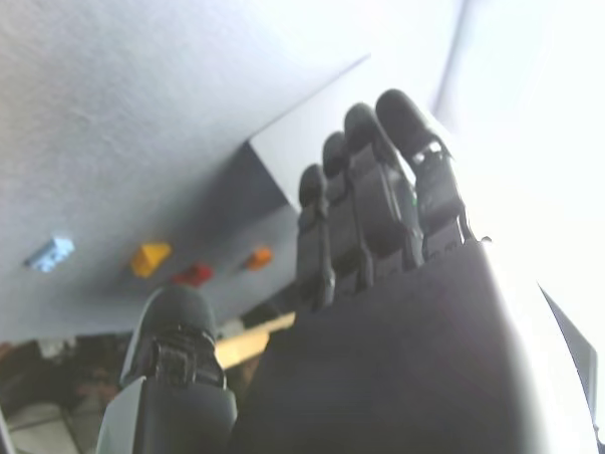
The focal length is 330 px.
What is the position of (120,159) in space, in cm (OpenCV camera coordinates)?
(-13.4, -5.0, 25.8)

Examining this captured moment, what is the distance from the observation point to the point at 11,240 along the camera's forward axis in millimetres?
266

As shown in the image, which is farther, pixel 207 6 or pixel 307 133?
pixel 307 133

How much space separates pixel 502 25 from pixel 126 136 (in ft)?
1.160

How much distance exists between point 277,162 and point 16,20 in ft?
0.597

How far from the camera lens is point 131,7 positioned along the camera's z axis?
17.9cm

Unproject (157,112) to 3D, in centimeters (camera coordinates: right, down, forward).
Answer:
(-10.0, -7.9, 24.1)

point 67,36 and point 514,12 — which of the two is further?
point 514,12

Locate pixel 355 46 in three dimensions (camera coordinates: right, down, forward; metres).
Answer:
(0.047, -0.157, 0.291)

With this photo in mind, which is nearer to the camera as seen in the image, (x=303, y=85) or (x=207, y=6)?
(x=207, y=6)

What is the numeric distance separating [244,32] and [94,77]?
0.309ft

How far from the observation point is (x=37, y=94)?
0.623 feet

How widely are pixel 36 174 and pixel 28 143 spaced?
28mm

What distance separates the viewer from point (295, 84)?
29.0 cm

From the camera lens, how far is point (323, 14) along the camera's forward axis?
0.806ft

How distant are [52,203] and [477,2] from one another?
416 mm

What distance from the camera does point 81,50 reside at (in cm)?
18.3

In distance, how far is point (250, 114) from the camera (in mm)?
291

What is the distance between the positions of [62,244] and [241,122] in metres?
0.183

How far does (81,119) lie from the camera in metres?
0.216

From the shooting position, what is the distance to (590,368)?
0.472 metres
